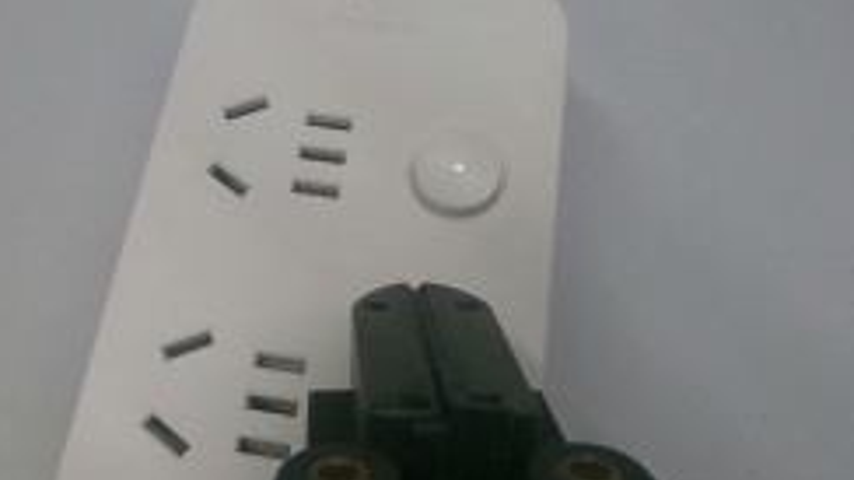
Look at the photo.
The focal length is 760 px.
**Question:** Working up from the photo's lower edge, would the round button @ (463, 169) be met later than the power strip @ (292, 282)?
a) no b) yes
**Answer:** b) yes

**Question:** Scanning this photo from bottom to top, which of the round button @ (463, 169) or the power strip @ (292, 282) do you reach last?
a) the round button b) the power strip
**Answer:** a) the round button

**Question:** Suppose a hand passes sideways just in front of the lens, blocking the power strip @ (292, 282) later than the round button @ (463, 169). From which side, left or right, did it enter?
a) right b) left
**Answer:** a) right

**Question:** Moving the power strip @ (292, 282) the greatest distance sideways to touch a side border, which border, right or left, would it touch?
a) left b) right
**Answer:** b) right

